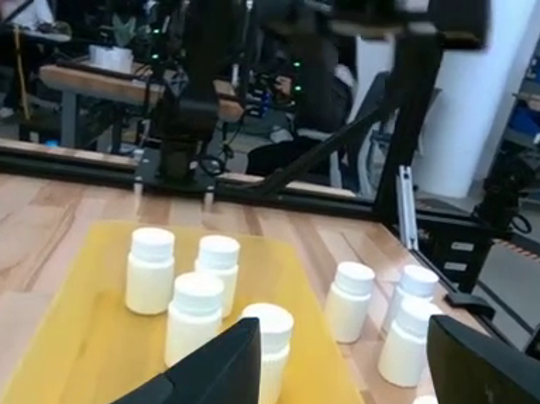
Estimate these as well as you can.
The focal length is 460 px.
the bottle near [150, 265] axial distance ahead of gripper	27 cm
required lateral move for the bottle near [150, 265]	left
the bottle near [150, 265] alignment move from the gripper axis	15 cm to the left / 8 cm down
